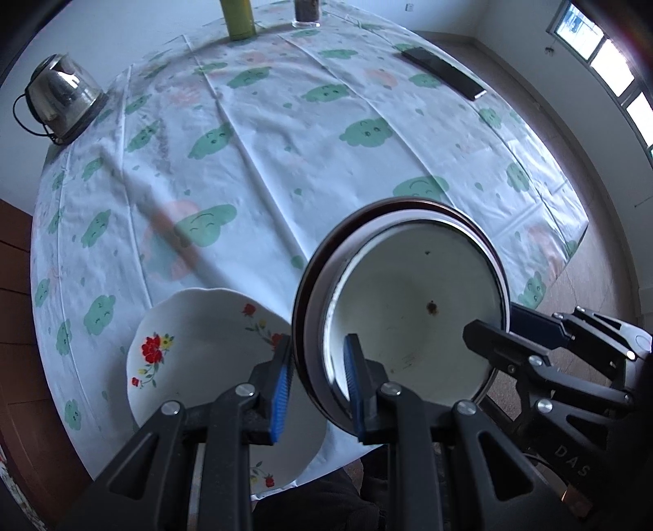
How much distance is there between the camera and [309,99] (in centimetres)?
26.5

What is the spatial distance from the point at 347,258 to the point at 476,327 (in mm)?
83

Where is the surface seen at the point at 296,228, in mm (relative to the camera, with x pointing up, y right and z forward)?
(48, -21, 229)

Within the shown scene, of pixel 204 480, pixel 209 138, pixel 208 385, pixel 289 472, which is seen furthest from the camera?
pixel 209 138

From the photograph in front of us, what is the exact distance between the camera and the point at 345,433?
19.2cm

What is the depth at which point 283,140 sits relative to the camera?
0.25 metres

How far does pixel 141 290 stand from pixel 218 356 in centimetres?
11.9

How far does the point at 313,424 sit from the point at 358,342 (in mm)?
101

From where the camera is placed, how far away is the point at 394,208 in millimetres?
110

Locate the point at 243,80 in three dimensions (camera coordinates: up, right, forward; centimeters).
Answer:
(30.3, -11.6, 27.8)

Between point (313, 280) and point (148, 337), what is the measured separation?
0.548 ft

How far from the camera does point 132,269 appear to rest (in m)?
0.22

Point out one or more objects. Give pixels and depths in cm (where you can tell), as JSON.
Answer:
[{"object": "kettle", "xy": [61, 98]}, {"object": "table", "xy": [285, 135], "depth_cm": 25.2}]

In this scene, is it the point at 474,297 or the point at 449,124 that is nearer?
the point at 474,297

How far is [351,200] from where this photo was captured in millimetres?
235

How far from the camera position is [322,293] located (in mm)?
98

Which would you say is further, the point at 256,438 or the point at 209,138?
the point at 209,138

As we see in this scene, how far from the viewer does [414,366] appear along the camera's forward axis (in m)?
0.14
